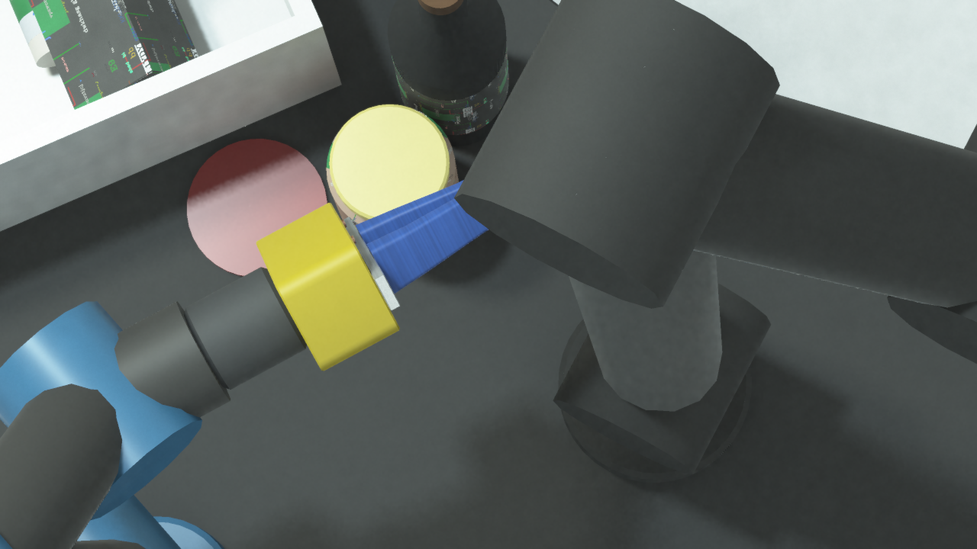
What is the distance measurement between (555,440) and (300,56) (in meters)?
0.321

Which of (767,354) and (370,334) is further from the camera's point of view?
(767,354)

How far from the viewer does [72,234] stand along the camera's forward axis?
1.918m

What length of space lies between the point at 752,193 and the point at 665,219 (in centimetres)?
6.3

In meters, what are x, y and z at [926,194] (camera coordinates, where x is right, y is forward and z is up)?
(0.201, 1.248, 0.037)

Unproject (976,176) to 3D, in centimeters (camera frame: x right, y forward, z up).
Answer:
(23.0, 128.1, 4.6)

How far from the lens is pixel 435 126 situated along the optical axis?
1.792m

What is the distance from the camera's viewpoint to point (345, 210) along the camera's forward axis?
5.913 feet

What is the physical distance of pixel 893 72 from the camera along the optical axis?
276.3 cm

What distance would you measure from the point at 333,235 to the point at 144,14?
1.297ft

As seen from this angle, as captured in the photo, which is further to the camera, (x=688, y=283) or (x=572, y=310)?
(x=572, y=310)

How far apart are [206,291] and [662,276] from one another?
818mm

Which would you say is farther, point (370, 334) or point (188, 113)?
point (188, 113)

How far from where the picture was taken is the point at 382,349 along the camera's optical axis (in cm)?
190.1

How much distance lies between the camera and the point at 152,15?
1846mm

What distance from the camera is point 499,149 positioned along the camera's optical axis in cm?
114.2

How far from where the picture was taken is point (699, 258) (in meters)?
1.313

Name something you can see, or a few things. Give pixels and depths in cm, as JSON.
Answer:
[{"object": "jar", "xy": [388, 161], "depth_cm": 178.8}]
